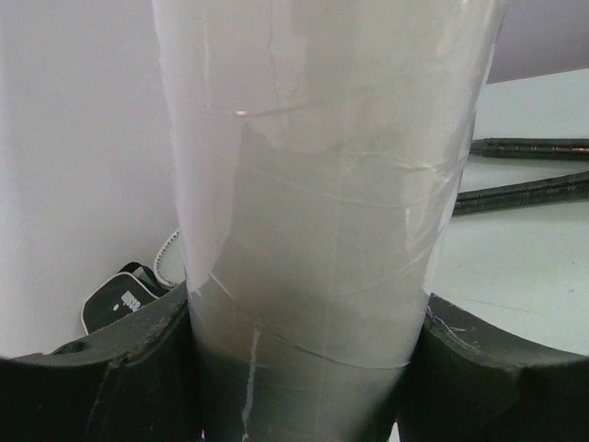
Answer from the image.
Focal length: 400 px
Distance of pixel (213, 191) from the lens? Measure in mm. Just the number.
63
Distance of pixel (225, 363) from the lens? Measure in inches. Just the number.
3.3
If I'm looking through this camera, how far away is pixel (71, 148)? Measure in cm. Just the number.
63.8
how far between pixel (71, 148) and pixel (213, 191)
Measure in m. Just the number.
0.677
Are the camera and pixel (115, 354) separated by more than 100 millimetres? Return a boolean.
false
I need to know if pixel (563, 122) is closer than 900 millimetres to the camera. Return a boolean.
true
